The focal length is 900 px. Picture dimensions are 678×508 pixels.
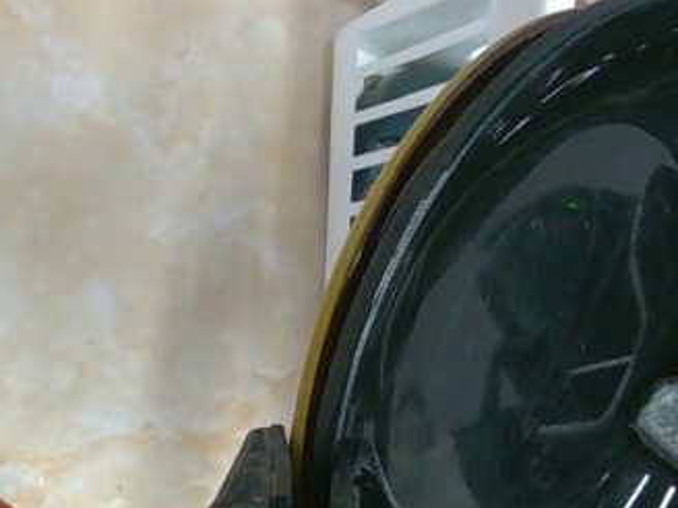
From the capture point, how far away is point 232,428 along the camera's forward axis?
37.4 centimetres

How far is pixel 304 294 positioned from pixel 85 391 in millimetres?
118

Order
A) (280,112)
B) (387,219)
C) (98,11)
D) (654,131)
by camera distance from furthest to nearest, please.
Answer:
(280,112) → (98,11) → (654,131) → (387,219)

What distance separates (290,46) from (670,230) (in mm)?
253

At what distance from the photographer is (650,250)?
0.671 feet

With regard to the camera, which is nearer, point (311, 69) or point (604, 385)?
point (604, 385)

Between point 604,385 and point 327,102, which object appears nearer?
point 604,385

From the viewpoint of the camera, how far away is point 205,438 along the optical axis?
36.3 centimetres

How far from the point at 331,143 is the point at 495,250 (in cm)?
26.5

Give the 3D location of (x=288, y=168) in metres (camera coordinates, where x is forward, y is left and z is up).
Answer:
(0.411, 0.023, 0.038)

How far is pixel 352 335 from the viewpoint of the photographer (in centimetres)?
13.2

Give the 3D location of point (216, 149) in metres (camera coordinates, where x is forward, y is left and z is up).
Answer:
(0.383, 0.052, 0.043)

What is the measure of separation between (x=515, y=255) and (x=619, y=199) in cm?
3.1

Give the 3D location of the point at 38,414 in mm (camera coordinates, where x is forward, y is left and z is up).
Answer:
(314, 108, -58)

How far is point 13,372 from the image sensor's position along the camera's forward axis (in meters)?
0.309

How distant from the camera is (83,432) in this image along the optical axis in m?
0.325

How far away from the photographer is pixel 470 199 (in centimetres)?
16.2

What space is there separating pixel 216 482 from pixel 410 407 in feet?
0.191

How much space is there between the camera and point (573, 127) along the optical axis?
177 mm

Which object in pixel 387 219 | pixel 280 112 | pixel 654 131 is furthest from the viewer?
pixel 280 112

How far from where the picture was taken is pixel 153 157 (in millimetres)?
361

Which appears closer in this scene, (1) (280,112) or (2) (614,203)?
(2) (614,203)

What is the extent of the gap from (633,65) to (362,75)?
9.43 inches
